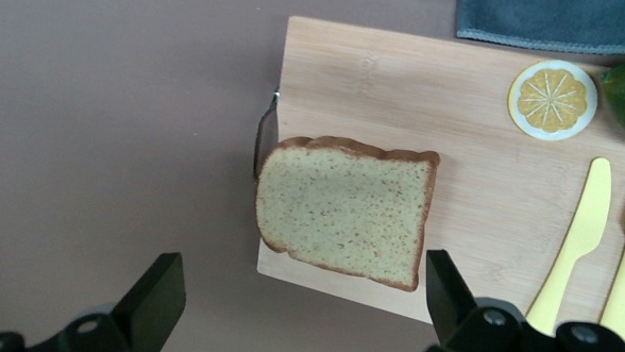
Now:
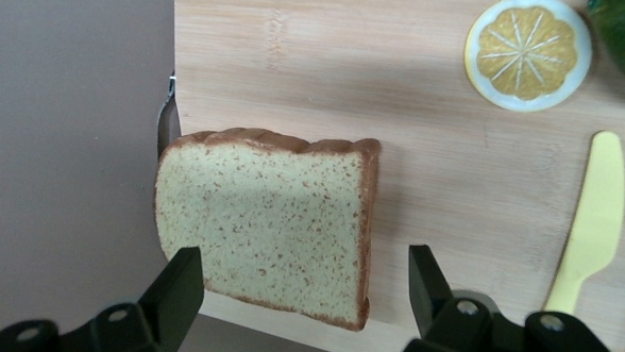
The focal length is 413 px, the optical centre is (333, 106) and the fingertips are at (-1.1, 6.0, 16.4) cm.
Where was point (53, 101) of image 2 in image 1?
[162, 102]
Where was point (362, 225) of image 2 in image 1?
[424, 214]
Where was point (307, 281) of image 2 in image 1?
[376, 253]
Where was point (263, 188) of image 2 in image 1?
[350, 183]
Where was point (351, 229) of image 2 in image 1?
[415, 216]
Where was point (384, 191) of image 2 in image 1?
[438, 190]
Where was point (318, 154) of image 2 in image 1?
[397, 161]
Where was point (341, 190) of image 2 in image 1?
[411, 188]
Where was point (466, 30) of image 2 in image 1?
[511, 80]
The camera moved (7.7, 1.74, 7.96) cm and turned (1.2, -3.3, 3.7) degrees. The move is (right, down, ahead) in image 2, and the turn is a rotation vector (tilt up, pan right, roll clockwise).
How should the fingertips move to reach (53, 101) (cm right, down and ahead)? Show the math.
Same point in image 1: (162, 102)
Lens distortion: small
Corrected for the turn = (162, 102) rotated by (-1.2, 3.3, -3.7) degrees = (190, 121)
Parallax in x = 190 - 53 = 137 px
Pixels from centre = 190 - 333 = -143 px
Depth = (focal length * move right - pixels from centre * move ahead) / parallax = (413 * 7.7 - (-143) * 7.96) / 137 = (3180.1 - (-1138.28)) / 137 = 4318.38 / 137 = 31.5 cm
Right of the camera ~ -21.6 cm
Down from the camera ~ -0.4 cm
Offset = (right, down, depth) - fingertips = (-21.6, -0.4, 31.5) - (-1.1, 6.0, 16.4) = (-20.5, -6.4, 15.1) cm
Between the fingers? no
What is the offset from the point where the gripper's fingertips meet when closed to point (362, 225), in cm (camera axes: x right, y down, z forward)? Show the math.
Same point in image 1: (424, 214)
Lens distortion: small
Corrected for the turn = (424, 214) rotated by (-1.2, 3.3, -3.7) degrees = (457, 218)
Parallax in x = 457 - 362 = 95 px
Pixels from centre = 457 - 333 = 124 px
Depth = (focal length * move right - pixels from centre * move ahead) / parallax = (413 * 7.7 - 124 * 7.96) / 95 = (3180.1 - 987.04) / 95 = 2193.06 / 95 = 23.1 cm
Right of the camera = (x - centre x) * depth / focal length = (362 - 333) * 23.1 / 413 = 1.6 cm
Down from the camera = (y - centre y) * depth / focal length = (225 - 106) * 23.1 / 413 = 6.7 cm
Offset = (right, down, depth) - fingertips = (1.6, 6.7, 23.1) - (-1.1, 6.0, 16.4) = (2.7, 0.7, 6.7) cm
Between the fingers? no
